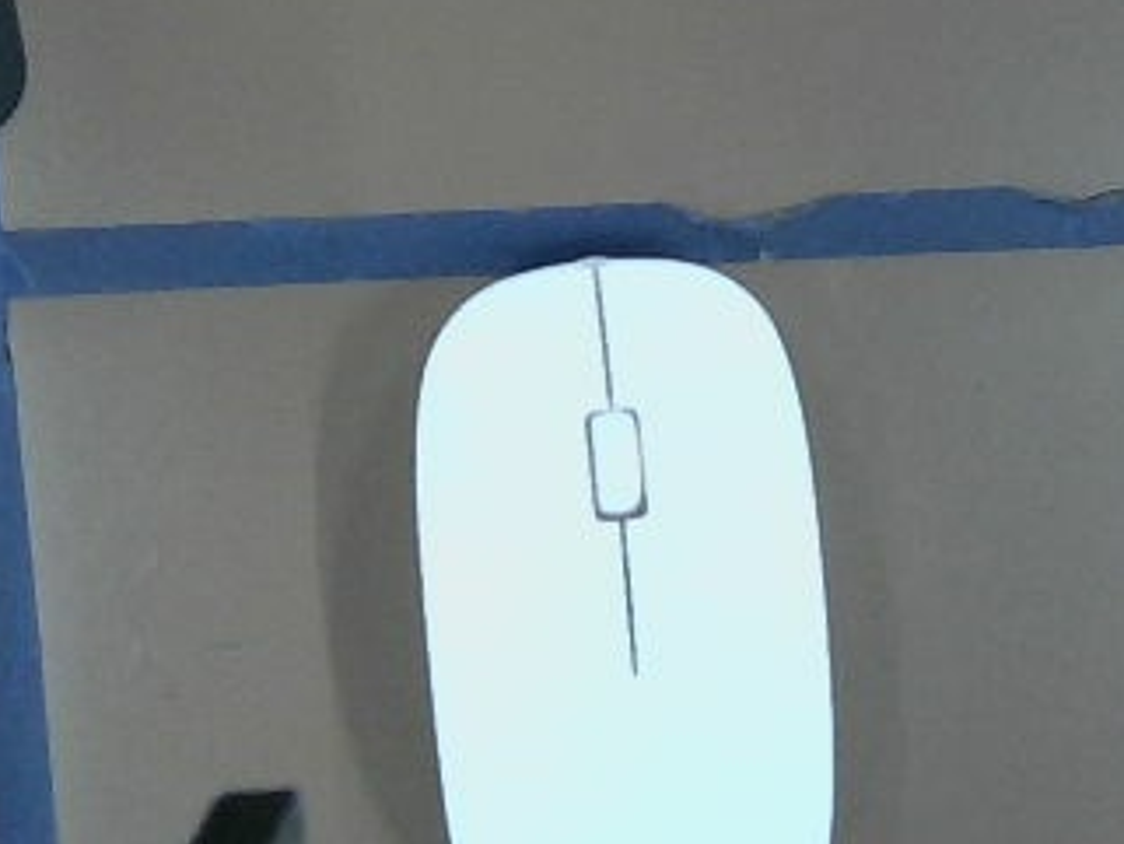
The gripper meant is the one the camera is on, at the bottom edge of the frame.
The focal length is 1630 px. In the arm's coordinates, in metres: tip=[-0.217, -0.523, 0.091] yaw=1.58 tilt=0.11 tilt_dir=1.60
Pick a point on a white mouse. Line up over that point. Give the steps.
White mouse: pixel (611, 478)
Spot straight below the gripper: (695, 580)
Error right in the image ≈ -0.011 m
Error up in the image ≈ 0.015 m
Image right, in the arm's axes = (cos(yaw), sin(yaw)) = (cos(1.58), sin(1.58)) = (-0.009, 1.000)
Image up, in the arm's axes = (-sin(yaw), cos(yaw)) = (-1.000, -0.009)
Move = error right · image right + error up · image up = -0.011 · (-0.009, 1.000) + 0.015 · (-1.000, -0.009) = (-0.015, -0.011) m
Target = tip + move = (-0.217, -0.523) + (-0.015, -0.011) = (-0.232, -0.534) m
Length of the move = √((-0.015)² + (-0.011)²) = 0.019 m
Lined up before the move (within 0.02 m)? 0.019 < 0.02, so yes
